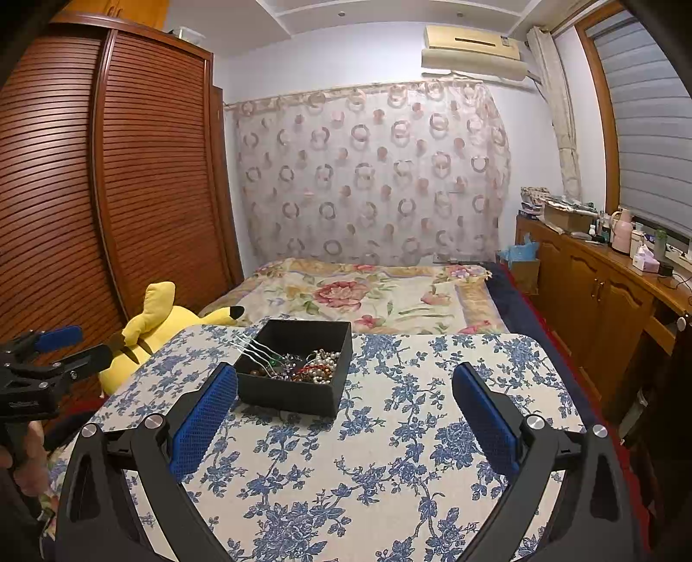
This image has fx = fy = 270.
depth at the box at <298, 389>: 0.9 feet
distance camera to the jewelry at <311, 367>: 1.1 feet
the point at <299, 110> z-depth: 6.0 feet
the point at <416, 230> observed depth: 6.9 feet
